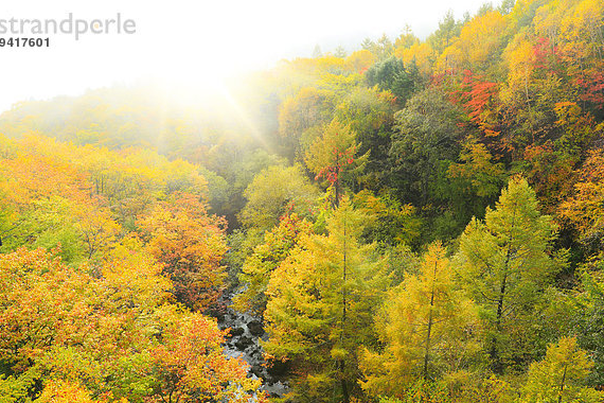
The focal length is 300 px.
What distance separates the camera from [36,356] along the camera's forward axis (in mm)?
12281

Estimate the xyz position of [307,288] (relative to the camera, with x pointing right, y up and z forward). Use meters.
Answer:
(0.38, -5.90, 20.41)

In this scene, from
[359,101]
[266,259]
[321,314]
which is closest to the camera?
[321,314]

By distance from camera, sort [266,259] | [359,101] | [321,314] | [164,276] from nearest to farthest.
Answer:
[321,314] < [164,276] < [266,259] < [359,101]

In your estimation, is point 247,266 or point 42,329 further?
point 247,266

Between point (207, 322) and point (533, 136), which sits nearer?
point (207, 322)

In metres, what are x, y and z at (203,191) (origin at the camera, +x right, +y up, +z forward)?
(-14.36, 1.46, 44.19)

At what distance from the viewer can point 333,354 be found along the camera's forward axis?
53.9 ft

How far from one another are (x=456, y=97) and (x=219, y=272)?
3195 centimetres

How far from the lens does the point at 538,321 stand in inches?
616

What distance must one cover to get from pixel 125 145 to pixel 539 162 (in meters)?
76.2

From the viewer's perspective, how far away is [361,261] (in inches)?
730

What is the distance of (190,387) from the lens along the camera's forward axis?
13.8 metres

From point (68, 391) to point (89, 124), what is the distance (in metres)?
88.1

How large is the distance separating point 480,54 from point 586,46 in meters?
14.0

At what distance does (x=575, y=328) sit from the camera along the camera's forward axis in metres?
13.7

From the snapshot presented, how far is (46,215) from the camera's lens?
22.8 meters

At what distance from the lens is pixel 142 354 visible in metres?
13.3

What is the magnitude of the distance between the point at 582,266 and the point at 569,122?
43.6 feet

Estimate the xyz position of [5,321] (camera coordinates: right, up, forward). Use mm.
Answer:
(-12207, -4956, 12270)

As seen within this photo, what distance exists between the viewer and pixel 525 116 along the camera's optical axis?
27566mm

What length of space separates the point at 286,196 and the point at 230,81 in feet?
163
